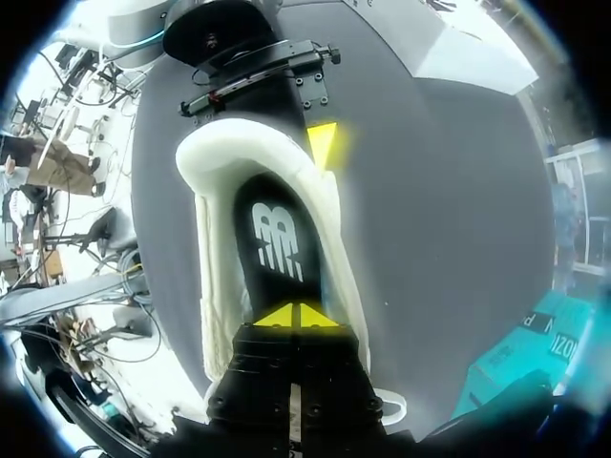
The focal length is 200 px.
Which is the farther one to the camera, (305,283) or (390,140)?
(390,140)

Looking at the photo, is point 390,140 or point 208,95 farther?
point 390,140

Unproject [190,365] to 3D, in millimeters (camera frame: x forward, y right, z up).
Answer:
(192, -142, -177)

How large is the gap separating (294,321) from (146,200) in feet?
0.721

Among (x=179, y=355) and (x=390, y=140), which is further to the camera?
(x=179, y=355)

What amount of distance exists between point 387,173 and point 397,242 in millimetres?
64

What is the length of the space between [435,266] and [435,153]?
116 mm

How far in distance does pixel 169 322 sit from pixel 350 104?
319 mm

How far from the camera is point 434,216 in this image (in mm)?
164

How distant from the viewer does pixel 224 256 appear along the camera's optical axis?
0.346 feet

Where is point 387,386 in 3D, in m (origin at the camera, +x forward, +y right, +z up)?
(0.171, 0.106, -0.188)

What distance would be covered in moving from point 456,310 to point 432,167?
16.0cm

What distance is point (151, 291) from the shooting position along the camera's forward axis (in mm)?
193

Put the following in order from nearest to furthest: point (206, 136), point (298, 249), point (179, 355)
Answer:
1. point (206, 136)
2. point (298, 249)
3. point (179, 355)

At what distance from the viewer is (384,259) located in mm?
169

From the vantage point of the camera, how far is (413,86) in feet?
0.523

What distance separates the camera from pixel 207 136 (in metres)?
0.065

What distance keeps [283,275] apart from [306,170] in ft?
0.250

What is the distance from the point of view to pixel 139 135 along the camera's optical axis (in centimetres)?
19.0

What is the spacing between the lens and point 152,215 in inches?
7.43

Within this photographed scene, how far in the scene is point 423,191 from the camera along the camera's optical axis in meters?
0.164

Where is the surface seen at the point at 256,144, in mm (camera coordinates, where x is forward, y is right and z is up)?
(68, -16, 32)

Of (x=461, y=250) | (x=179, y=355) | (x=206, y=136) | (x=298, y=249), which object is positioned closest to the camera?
(x=206, y=136)
